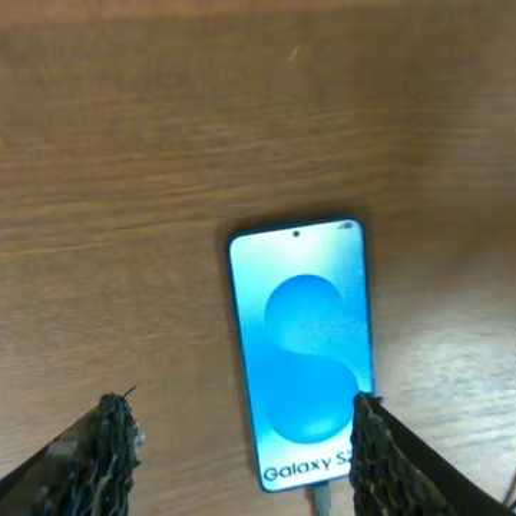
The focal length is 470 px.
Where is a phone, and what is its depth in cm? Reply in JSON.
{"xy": [297, 263], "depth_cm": 24.8}
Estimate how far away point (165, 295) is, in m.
0.247
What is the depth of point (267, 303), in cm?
24.9
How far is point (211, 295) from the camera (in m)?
0.251
